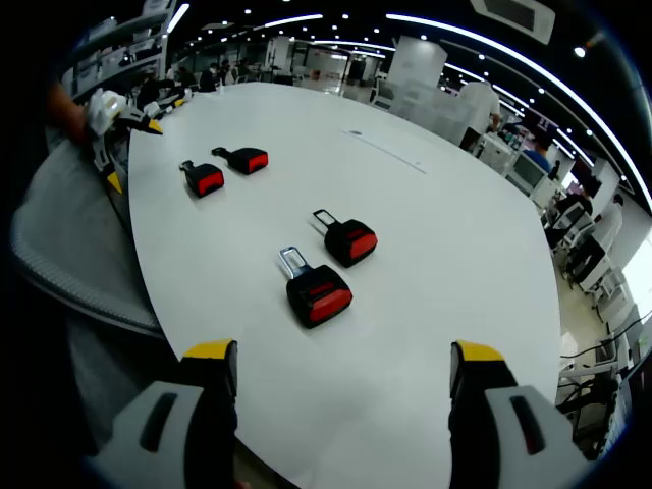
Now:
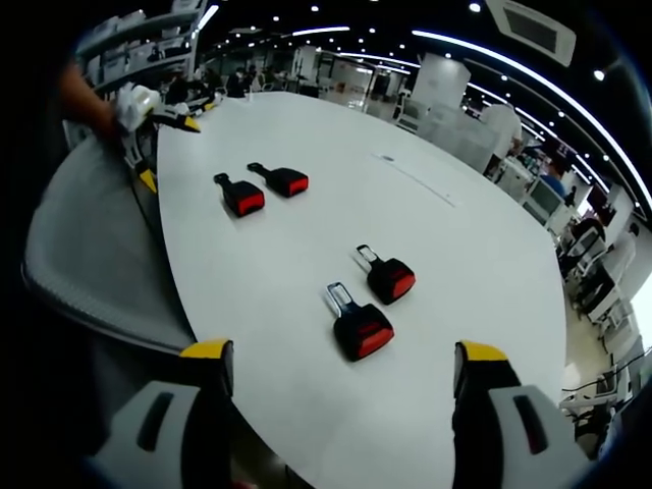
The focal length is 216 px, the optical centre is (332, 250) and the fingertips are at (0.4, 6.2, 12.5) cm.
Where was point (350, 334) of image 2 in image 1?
[302, 297]
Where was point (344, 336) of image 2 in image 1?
[297, 300]
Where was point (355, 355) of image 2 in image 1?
[307, 319]
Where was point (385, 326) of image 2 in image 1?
[340, 287]
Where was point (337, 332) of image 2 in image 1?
[290, 296]
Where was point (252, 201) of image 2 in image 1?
[211, 180]
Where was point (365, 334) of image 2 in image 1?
[316, 295]
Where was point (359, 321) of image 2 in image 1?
[310, 282]
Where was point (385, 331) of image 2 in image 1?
[340, 292]
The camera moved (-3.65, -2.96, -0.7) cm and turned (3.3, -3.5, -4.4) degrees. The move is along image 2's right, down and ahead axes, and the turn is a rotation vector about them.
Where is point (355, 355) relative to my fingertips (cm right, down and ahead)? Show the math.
Same point in image 1: (307, 319)
Lens distortion: small
Corrected for the turn = (307, 319) rotated by (-3.3, 3.5, 4.4) degrees = (314, 331)
Disparity in x = 314 − 355 = -41 px
Pixels from centre = 314 − 332 = -18 px
Depth = (focal length × move right − pixels from centre × move ahead) / disparity = (216 × (-3.65) − (-18) × (-0.7)) / (-41) = (-788.4 − 12.6) / (-41) = -801 / (-41) = 19.5 cm
Right of the camera ≈ 2.2 cm
Down from the camera ≈ 10.3 cm
Offset = (right, down, depth) − fingertips = (2.2, 10.3, 19.5) − (0.4, 6.2, 12.5) = (1.8, 4.1, 7.0) cm
Is that point where the fingertips would close? no
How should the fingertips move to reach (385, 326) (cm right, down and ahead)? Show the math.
Same point in image 1: (340, 287)
Lens distortion: too large to triangulate
Estimated depth ≈ 19.8 cm
Right of the camera ≈ 5.1 cm
Down from the camera ≈ 7.4 cm
Offset = (right, down, depth) − fingertips = (5.1, 7.4, 19.8) − (0.4, 6.2, 12.5) = (4.7, 1.2, 7.3) cm
Is that point where the fingertips would close? no
